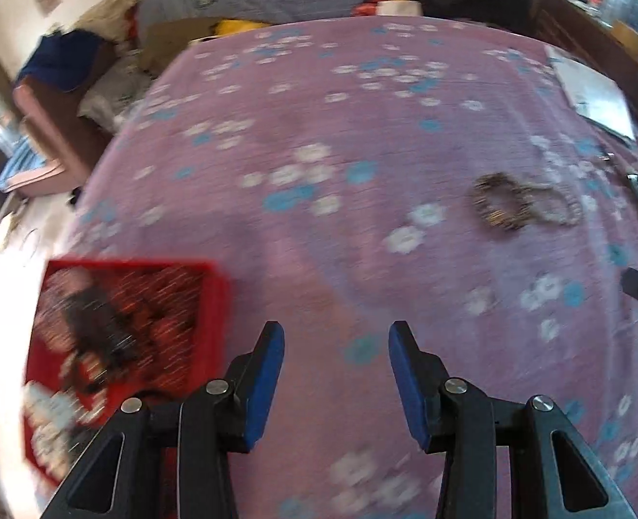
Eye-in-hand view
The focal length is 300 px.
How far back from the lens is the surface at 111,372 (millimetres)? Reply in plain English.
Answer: The surface at 111,372 appears at a camera distance of 196 millimetres.
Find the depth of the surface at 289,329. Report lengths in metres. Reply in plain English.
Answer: The surface at 289,329 is at a depth of 0.210 metres.
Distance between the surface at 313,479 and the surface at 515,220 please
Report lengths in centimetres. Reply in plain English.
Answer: The distance from the surface at 313,479 to the surface at 515,220 is 25.9 centimetres.
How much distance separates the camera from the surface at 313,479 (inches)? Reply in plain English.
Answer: The distance between the lens and the surface at 313,479 is 6.3 inches.
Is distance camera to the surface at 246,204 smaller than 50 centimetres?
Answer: yes
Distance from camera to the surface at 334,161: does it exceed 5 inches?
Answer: yes
